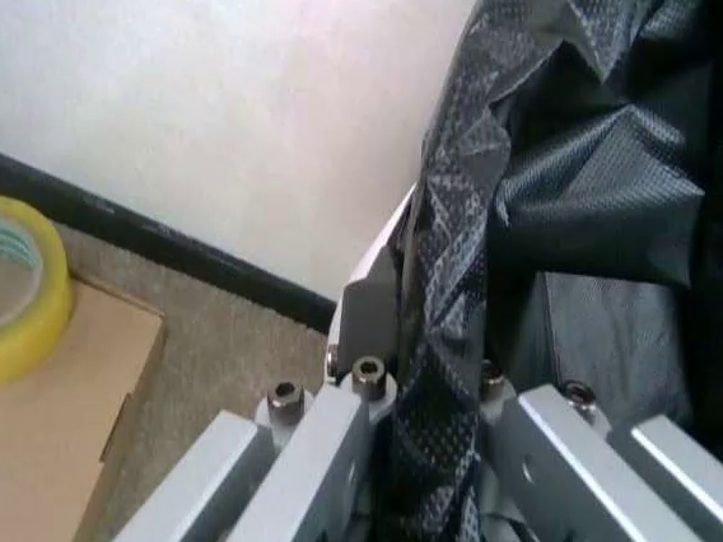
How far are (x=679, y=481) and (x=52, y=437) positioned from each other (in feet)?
1.396

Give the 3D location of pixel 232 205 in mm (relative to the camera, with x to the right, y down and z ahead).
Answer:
(-140, -53, 450)

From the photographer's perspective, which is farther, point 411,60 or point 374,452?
point 411,60

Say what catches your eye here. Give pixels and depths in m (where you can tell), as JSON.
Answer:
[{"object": "yellow tape roll", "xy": [0, 284], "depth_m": 0.374}, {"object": "cardboard box", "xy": [64, 398], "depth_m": 0.361}, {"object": "garbage bag", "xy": [573, 155]}]

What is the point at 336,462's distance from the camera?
7.3 centimetres

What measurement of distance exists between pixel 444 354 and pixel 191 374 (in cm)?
44.8

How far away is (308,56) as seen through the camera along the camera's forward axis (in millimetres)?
340

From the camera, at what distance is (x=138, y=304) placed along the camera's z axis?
1.382ft

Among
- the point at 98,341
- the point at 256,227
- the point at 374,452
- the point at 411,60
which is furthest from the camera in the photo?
the point at 256,227

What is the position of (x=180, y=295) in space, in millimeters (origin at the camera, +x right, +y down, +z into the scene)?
(-222, 23, 505)

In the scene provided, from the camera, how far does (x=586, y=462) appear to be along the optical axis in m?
0.068

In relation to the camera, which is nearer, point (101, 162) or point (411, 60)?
point (411, 60)

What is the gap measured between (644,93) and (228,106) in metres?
0.337

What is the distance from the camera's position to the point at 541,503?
0.251 feet

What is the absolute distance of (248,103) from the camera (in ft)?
1.222

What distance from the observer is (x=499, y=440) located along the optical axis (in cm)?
8.8

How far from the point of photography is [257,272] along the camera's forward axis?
1.681 ft
